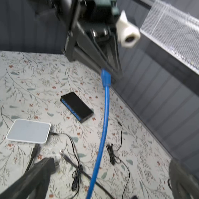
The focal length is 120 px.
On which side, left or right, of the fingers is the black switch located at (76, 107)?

left

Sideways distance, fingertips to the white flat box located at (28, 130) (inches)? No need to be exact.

left: 10 inches

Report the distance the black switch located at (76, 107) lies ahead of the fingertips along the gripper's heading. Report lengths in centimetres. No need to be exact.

~37 centimetres

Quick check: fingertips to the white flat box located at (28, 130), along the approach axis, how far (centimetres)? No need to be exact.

~22 centimetres

